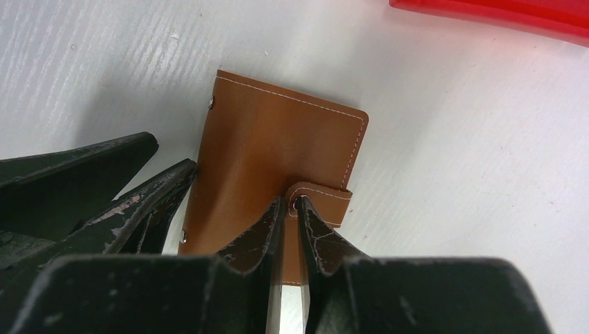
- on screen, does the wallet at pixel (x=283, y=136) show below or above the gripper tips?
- Above.
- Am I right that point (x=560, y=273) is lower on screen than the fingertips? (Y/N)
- Y.
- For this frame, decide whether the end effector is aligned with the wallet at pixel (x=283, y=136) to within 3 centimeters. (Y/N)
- Y.
